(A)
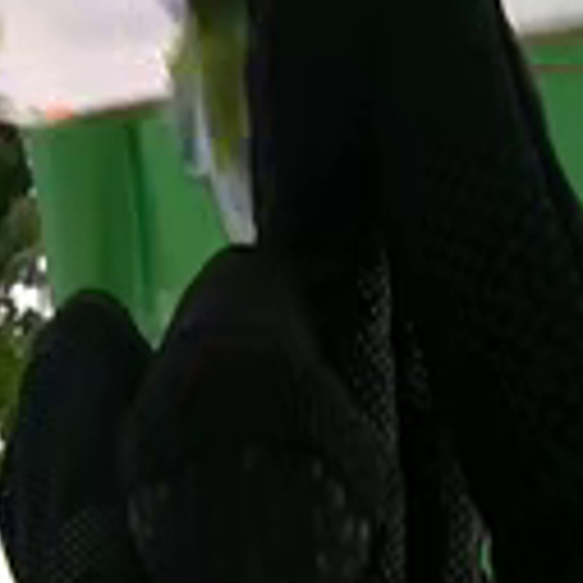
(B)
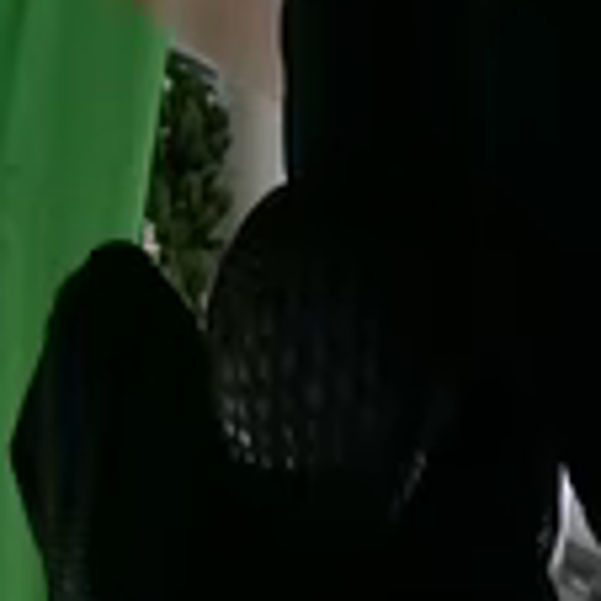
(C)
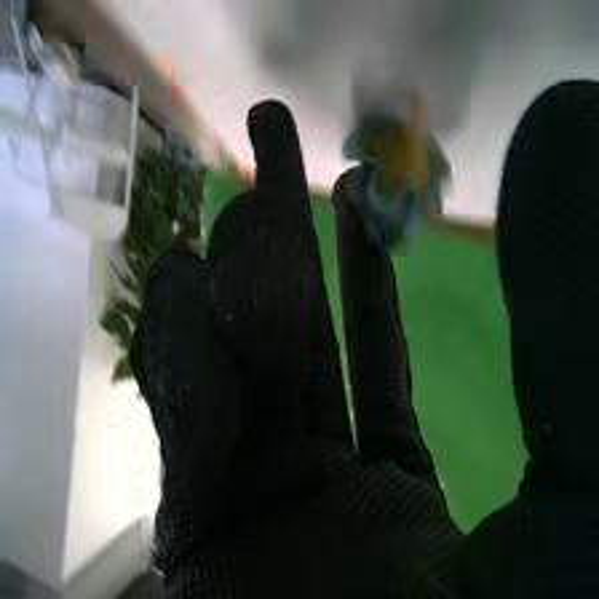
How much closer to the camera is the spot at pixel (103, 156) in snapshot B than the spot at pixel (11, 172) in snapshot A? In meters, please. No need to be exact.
1.3 metres
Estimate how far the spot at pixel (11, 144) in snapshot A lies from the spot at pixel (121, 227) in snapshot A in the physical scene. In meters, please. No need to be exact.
1.8 metres
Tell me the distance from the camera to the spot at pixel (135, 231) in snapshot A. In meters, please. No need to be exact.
1.3 metres
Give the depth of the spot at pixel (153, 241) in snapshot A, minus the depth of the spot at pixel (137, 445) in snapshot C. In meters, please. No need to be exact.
-1.7 metres
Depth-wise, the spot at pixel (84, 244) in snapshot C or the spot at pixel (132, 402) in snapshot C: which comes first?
the spot at pixel (84, 244) in snapshot C
